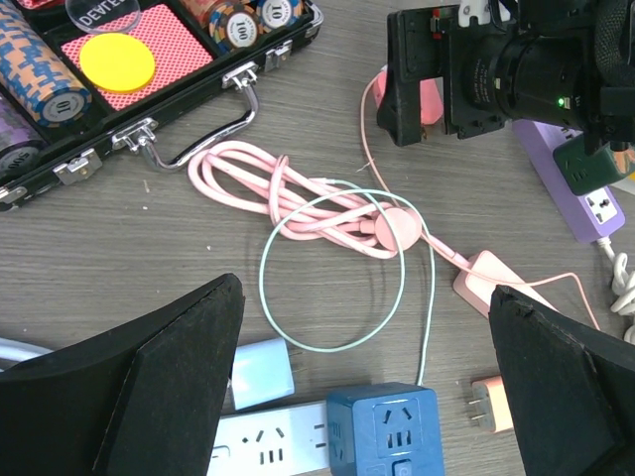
### Where does the pink plug seen at <430, 93> sit, left or right, with respect to the gripper? Reply in plain English.
My answer: right.

### Measured only along the gripper's pointing direction, how far away from the fingertips is the pink plug seen at <430, 93>? Reply in plain English.
Close to 262 mm.

### I need the distance from the fingertips to the blue cube socket seen at <383, 416>. Reply in plain English.
Roughly 146 mm.

